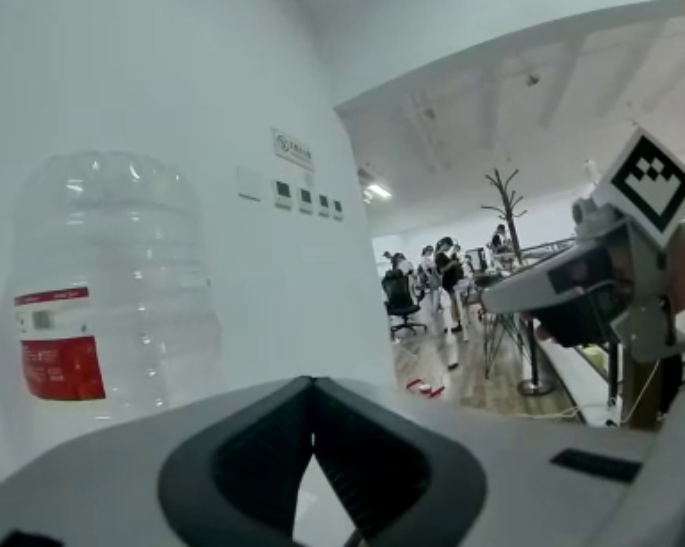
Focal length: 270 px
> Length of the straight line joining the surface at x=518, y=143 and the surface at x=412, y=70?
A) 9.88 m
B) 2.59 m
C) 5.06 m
C
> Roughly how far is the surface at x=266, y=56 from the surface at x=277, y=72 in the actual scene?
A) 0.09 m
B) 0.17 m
A
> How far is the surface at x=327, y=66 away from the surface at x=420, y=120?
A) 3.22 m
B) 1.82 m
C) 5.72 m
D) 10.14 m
A
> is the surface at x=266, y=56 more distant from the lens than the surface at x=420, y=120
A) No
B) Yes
A
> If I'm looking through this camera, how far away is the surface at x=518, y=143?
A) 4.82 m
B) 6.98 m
A
